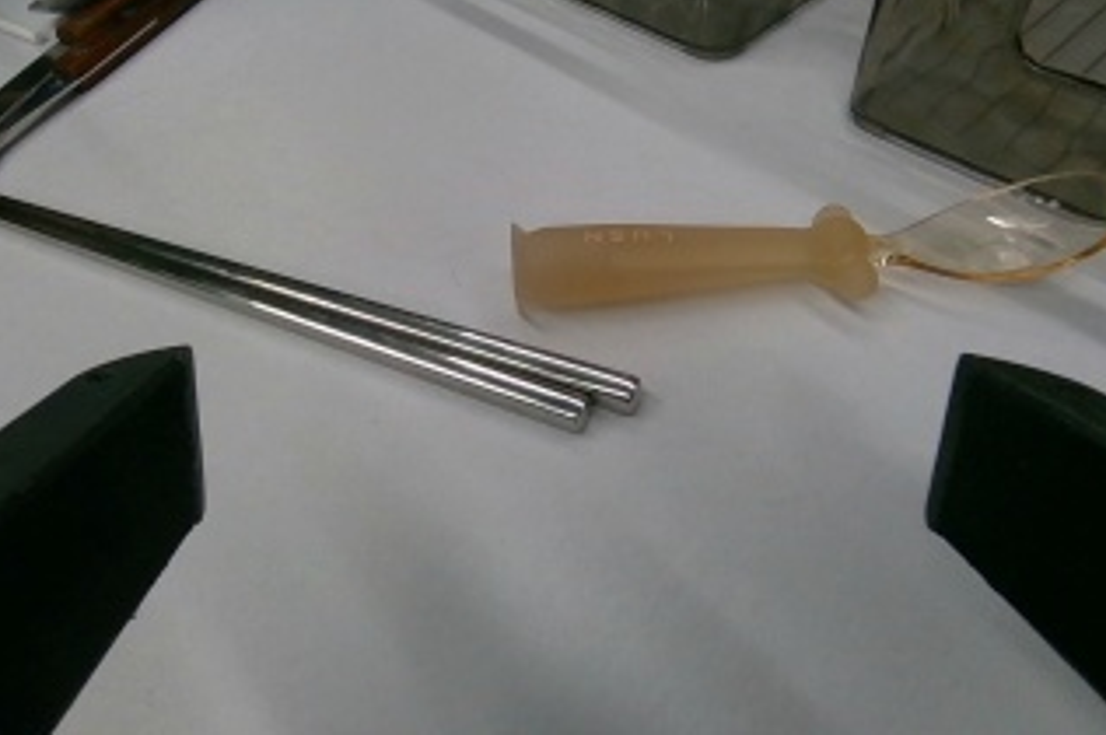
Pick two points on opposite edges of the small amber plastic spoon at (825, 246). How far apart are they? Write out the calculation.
Real span ≈ 1.9 cm
Opposite edges: (822, 212), (830, 292)
Span in the image = √((830 − 822)² + (292 − 212)²) = 80 px
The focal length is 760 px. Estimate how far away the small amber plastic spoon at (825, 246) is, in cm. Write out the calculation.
Depth = focal length × real span ÷ span in the image = 760 × 1.9 ÷ 80 = 18.1 cm
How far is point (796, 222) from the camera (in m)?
0.186
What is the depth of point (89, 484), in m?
0.068
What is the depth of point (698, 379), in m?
0.162
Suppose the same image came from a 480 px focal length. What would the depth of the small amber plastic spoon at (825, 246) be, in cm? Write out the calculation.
Depth = focal length × real span ÷ span in the image = 480 × 1.9 ÷ 80 = 11.4 cm
